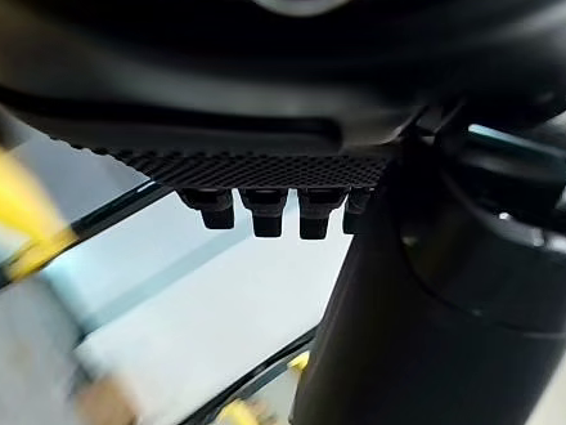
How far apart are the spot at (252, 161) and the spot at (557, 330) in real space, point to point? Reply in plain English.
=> The Euclidean distance from the spot at (252, 161) to the spot at (557, 330) measures 2.3 in.
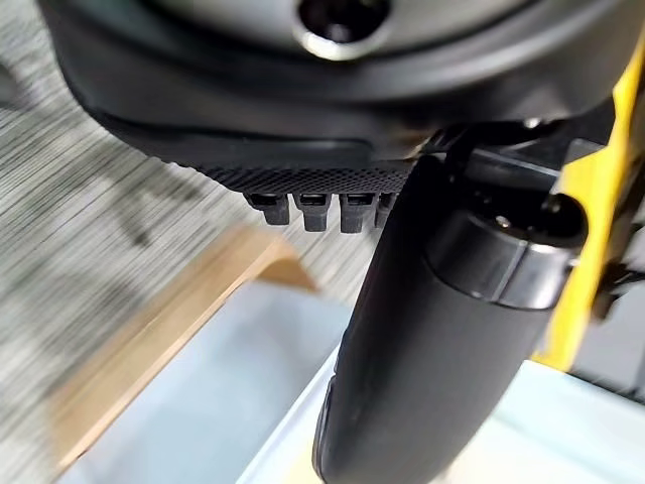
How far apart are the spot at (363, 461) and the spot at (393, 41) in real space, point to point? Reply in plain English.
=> The Euclidean distance from the spot at (363, 461) to the spot at (393, 41) measures 3.3 in.
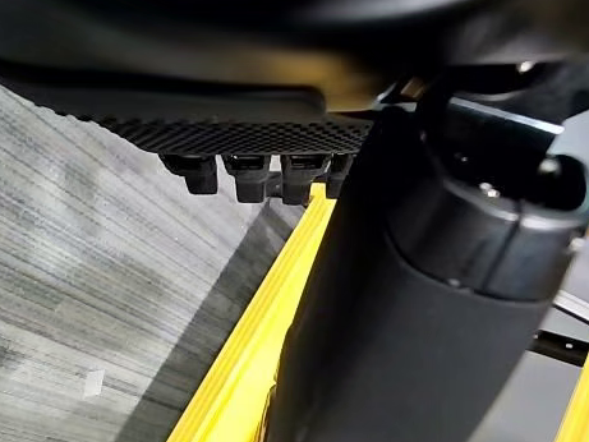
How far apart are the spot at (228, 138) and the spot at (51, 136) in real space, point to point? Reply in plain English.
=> The Euclidean distance from the spot at (228, 138) to the spot at (51, 136) measures 20.8 in.
